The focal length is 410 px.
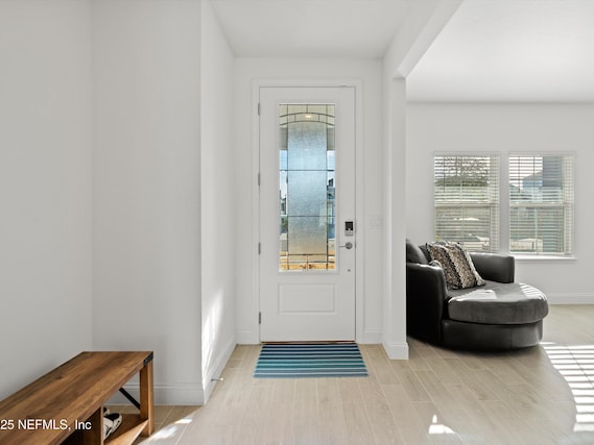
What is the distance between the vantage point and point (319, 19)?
299 cm

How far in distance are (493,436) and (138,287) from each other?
218 cm

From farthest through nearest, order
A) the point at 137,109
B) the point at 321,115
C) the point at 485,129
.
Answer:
the point at 485,129 → the point at 321,115 → the point at 137,109

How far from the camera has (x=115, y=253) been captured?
8.48 feet

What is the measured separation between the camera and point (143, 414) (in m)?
2.23

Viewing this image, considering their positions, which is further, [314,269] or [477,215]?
[477,215]

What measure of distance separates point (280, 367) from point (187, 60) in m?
2.27

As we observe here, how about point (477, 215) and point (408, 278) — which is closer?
point (408, 278)

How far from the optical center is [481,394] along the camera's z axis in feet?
8.61

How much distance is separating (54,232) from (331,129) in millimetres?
2393

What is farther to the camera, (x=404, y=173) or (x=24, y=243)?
(x=404, y=173)

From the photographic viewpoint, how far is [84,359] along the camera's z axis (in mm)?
2213

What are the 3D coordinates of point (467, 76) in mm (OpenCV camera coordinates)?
(1751, -1502, 4176)

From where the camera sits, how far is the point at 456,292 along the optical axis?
381 cm

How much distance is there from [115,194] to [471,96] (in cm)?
414

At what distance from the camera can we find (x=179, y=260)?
258 centimetres

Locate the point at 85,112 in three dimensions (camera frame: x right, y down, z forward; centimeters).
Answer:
(-126, -66, 250)

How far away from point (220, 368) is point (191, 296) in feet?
2.60

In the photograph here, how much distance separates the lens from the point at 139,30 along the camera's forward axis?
257 cm

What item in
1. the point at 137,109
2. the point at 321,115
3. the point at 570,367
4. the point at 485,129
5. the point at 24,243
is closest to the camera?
the point at 24,243

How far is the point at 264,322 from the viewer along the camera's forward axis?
3791mm

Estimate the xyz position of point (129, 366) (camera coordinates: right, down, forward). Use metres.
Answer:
(-0.83, 0.72, 2.08)

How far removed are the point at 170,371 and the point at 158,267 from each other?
0.65m
